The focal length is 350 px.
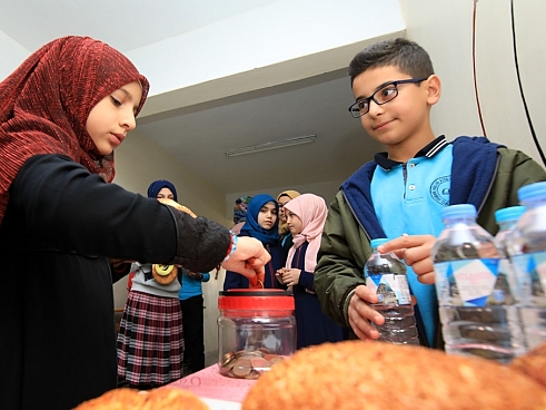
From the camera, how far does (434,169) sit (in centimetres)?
76

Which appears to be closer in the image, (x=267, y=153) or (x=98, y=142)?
(x=98, y=142)

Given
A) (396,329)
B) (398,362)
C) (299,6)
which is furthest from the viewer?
(299,6)

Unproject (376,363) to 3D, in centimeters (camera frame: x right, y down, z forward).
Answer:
(6, 9, 21)

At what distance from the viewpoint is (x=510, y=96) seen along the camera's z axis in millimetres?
858

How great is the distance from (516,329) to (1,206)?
0.66 metres

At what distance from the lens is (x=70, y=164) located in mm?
467

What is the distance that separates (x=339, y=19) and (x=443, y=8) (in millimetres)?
776

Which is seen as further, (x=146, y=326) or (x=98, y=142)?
(x=146, y=326)

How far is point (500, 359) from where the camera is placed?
37cm

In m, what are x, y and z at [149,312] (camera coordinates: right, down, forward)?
(-0.76, 0.66, 2.08)

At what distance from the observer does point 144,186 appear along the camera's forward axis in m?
3.35

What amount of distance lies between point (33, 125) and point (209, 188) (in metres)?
4.63

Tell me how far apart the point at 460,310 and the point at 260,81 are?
76.5 inches

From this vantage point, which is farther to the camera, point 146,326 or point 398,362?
point 146,326

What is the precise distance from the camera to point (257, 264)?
1.99 ft

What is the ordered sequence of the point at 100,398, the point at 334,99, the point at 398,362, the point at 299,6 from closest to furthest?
the point at 398,362
the point at 100,398
the point at 299,6
the point at 334,99

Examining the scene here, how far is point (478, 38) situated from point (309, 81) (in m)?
2.02

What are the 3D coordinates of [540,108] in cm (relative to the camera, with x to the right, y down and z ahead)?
(54, -19, 74)

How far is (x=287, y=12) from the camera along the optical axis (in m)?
1.99

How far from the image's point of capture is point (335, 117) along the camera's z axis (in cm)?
358

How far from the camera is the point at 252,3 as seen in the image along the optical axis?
202cm

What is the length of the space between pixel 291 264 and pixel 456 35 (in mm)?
1380
